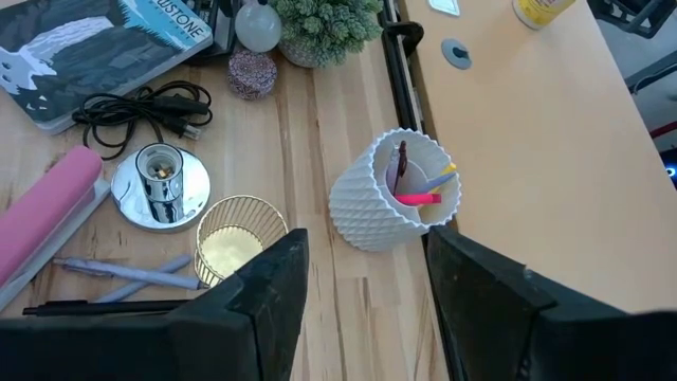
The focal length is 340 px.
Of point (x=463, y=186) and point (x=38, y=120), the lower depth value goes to point (x=38, y=120).
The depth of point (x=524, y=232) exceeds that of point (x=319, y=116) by 4 inches.
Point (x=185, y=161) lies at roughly 15 inches from the camera.
